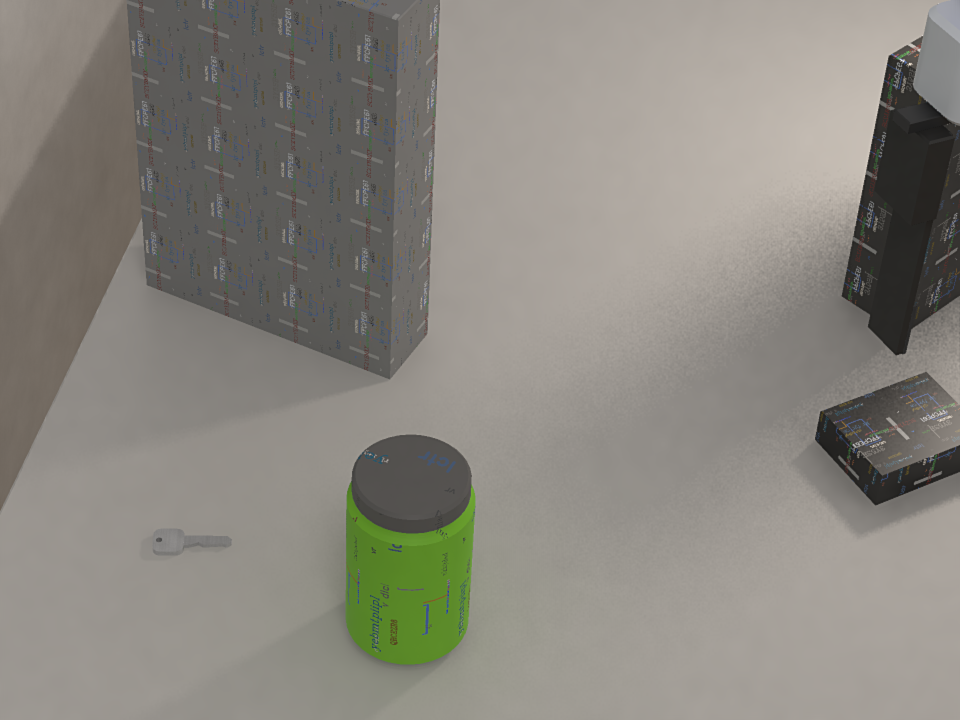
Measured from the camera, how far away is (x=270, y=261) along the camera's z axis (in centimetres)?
155.3

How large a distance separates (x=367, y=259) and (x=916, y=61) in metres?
0.38

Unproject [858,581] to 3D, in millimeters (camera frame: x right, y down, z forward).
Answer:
(237, 138, 1451)

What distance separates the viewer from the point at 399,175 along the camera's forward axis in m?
1.46

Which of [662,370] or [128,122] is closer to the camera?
[662,370]

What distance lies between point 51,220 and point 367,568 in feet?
2.24

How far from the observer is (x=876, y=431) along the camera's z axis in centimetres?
151.2

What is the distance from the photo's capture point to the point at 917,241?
1.05 meters

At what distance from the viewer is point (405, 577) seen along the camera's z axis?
132.7 cm

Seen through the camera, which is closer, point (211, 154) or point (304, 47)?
point (304, 47)

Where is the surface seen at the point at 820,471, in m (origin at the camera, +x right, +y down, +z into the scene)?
(0.223, 0.073, 1.522)

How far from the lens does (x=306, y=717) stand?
1.35 metres

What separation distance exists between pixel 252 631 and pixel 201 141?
0.33m

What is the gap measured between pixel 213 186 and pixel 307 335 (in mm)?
123

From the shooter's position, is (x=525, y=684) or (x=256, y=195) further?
(x=256, y=195)

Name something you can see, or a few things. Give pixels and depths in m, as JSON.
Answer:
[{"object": "box", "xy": [894, 437], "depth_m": 1.509}]

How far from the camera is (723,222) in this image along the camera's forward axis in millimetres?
1710

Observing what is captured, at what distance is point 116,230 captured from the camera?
2104 millimetres
